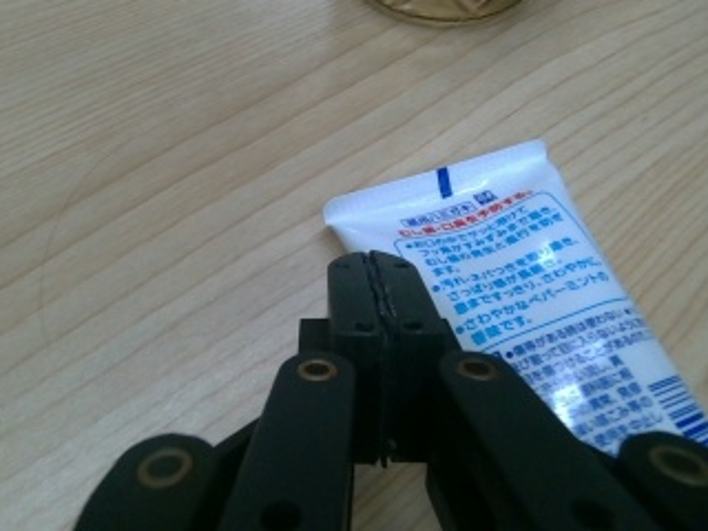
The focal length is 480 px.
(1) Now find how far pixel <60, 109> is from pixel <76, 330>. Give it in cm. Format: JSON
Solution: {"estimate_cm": 6.7}
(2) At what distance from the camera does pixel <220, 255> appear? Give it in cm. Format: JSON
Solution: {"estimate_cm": 12.2}
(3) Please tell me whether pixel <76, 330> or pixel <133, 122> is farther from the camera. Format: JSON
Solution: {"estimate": "pixel <133, 122>"}
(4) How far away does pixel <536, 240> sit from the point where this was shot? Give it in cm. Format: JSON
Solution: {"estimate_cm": 10.5}
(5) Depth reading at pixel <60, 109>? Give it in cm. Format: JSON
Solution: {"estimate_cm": 13.3}
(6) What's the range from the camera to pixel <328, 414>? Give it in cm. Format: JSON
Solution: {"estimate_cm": 6.2}
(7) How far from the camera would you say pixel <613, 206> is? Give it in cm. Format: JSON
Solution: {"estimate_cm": 13.6}
